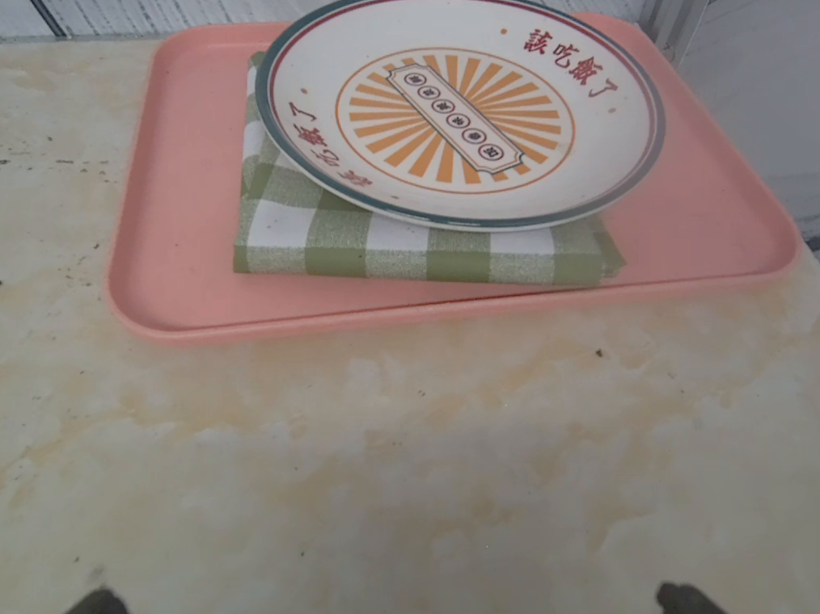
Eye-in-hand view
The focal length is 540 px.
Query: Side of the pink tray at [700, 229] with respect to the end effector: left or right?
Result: right
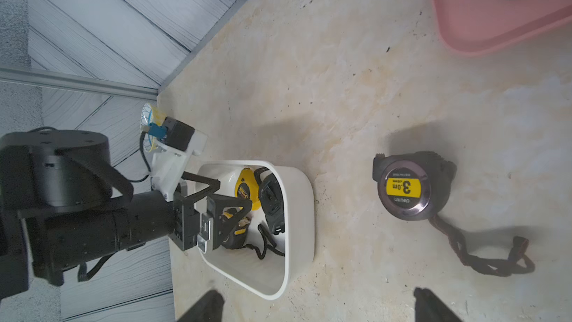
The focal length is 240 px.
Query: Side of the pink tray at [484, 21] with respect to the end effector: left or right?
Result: right
